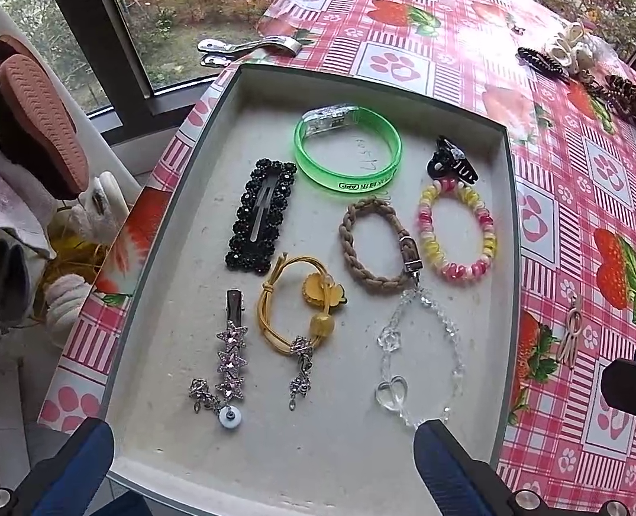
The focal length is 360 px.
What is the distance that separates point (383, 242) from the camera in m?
0.235

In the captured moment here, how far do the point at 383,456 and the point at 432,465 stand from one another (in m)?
0.105

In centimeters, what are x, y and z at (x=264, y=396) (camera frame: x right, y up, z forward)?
(-2.9, -7.7, 19.3)

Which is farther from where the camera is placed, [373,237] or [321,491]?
[373,237]

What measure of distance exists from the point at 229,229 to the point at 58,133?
0.335m

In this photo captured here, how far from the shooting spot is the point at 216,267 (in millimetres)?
222

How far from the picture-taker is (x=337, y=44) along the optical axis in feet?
1.082

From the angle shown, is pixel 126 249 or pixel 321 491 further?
pixel 126 249

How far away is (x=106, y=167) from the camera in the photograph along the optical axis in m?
0.659

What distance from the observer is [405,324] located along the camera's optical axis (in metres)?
0.215

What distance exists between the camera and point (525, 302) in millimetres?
234

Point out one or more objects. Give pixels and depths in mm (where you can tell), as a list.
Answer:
- pink-yellow bead bracelet (458, 230)
- black beaded clip (262, 215): 230 mm
- shallow grey tray (319, 481): 177 mm
- beige clip (571, 330): 227 mm
- green bangle (348, 156)
- yellow cord tie (295, 307)

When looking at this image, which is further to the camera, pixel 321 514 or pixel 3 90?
pixel 3 90

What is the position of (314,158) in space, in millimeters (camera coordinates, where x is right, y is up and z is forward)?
(-1, 72, 258)

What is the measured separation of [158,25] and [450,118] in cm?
220.2

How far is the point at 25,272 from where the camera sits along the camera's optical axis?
1.741ft

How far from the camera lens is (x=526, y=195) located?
271mm

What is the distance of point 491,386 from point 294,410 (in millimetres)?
121
